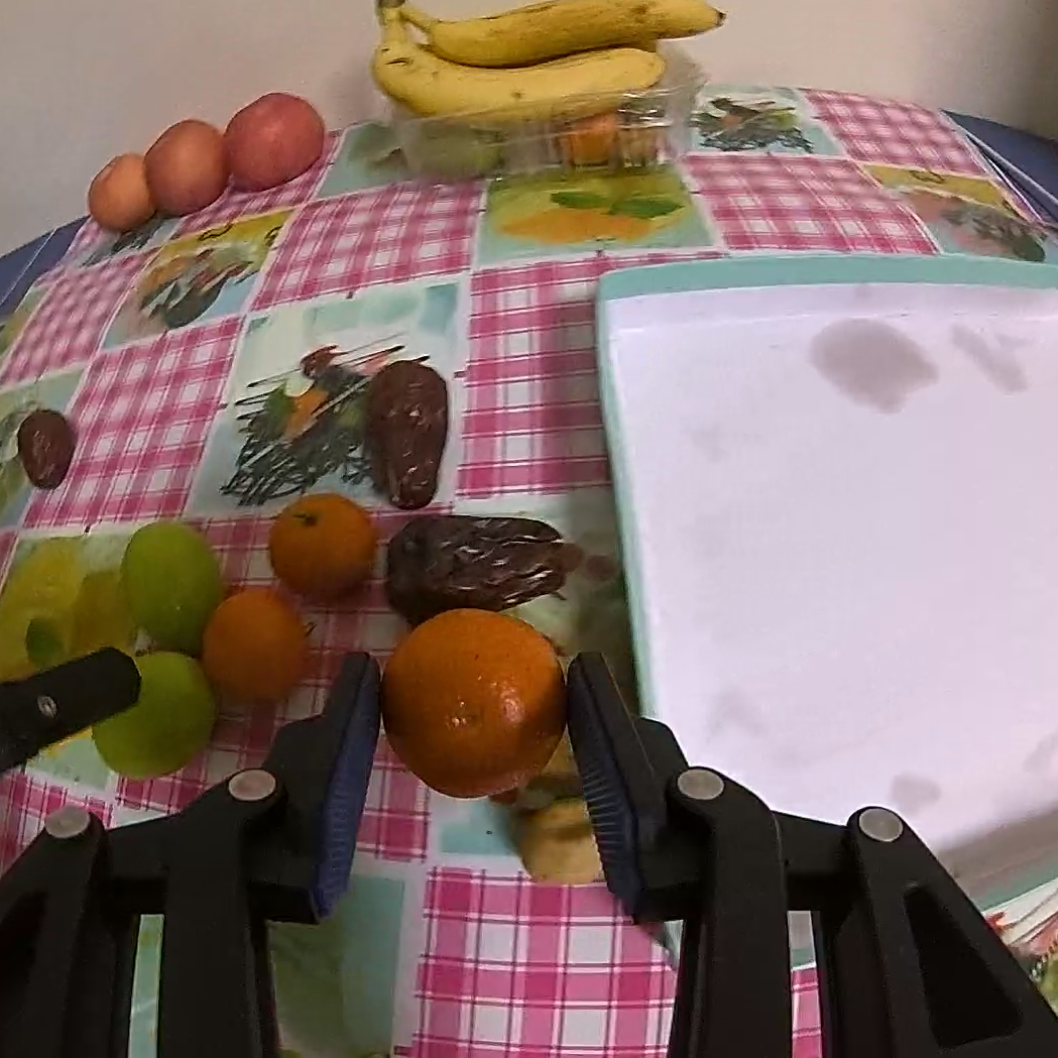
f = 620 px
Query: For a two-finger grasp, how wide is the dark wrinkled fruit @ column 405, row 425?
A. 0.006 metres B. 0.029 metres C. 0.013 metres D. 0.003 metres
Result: B. 0.029 metres
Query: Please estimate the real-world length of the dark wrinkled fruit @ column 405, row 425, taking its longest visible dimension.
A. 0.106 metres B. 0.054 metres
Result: B. 0.054 metres
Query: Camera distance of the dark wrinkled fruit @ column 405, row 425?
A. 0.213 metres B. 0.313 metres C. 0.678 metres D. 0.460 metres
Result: A. 0.213 metres
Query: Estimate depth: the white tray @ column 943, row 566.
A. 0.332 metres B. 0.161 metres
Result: B. 0.161 metres
